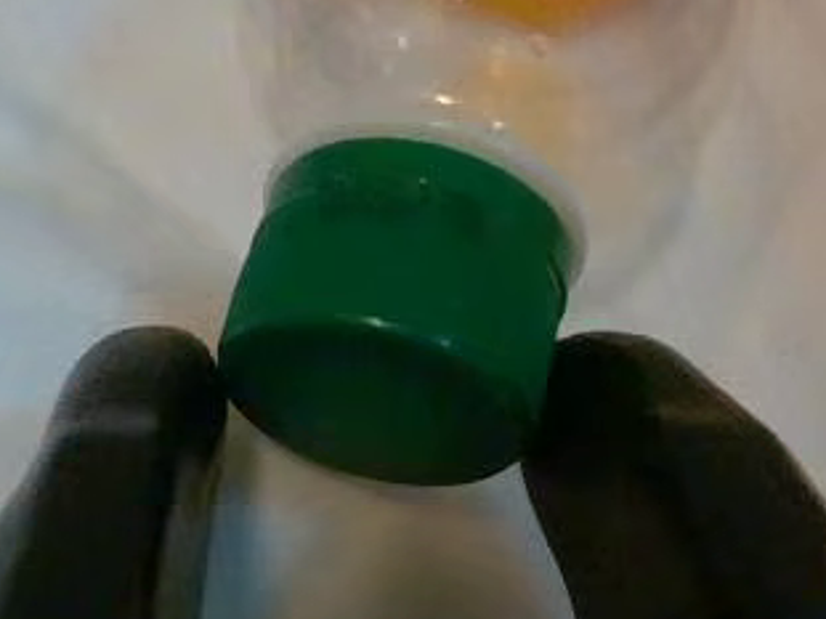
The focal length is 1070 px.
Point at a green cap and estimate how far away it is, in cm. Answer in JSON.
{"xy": [386, 330], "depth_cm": 8.8}
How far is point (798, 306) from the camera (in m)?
0.127
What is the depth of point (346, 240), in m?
0.093
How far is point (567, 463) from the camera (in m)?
0.091
